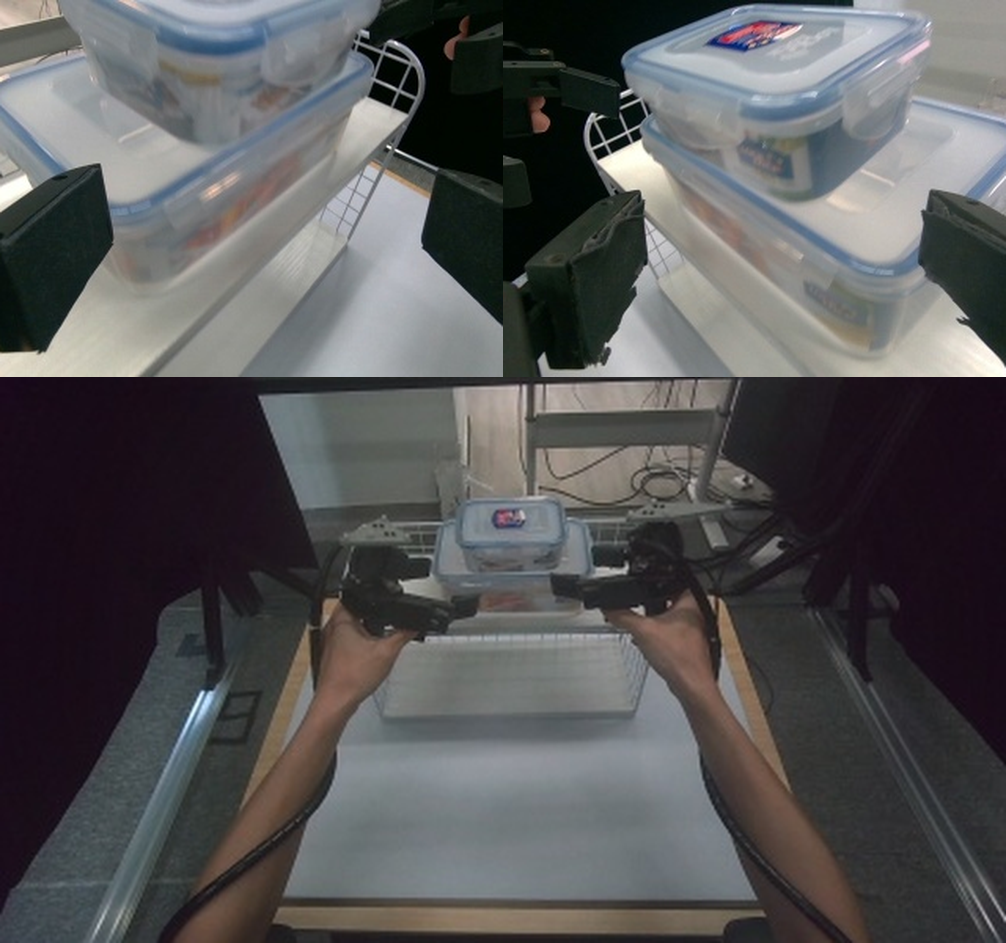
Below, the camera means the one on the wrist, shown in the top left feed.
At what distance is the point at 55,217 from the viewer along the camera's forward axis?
6.9 centimetres

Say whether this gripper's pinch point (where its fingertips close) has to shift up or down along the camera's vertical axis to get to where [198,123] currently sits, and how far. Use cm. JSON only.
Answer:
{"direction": "up", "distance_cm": 3.0}

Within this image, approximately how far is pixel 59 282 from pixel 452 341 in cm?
42.1

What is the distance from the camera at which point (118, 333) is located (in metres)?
0.143

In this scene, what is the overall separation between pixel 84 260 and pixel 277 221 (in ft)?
0.436

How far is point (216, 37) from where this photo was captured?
3.88 inches

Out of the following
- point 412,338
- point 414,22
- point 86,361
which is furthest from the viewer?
point 412,338

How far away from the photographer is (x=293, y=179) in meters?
0.214

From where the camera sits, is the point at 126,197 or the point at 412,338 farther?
the point at 412,338

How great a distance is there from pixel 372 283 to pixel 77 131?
14.59 inches

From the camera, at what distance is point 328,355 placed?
13.67 inches

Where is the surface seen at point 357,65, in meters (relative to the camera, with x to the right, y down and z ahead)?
(0.062, -0.073, 0.202)

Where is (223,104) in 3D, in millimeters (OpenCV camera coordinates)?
(-10, -29, 118)

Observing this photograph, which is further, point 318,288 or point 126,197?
point 318,288

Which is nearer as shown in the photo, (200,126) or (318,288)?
(200,126)

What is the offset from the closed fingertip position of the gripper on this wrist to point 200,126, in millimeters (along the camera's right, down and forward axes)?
(-26, -29, 11)

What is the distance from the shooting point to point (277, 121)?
0.155m

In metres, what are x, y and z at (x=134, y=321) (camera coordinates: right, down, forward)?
(-0.052, 0.059, 0.148)

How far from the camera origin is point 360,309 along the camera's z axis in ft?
1.268

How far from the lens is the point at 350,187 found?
0.517 m

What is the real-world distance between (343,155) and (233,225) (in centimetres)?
11.2

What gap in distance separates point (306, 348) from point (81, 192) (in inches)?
13.07

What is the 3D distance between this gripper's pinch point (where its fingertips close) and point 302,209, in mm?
100

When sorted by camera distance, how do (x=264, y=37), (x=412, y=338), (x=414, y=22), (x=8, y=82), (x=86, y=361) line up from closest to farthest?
(x=264, y=37) < (x=86, y=361) < (x=8, y=82) < (x=414, y=22) < (x=412, y=338)

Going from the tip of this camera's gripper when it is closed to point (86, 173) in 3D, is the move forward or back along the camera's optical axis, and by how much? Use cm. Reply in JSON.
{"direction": "back", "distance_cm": 3.2}

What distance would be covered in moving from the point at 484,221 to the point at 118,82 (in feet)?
0.424

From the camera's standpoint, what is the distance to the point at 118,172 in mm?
130
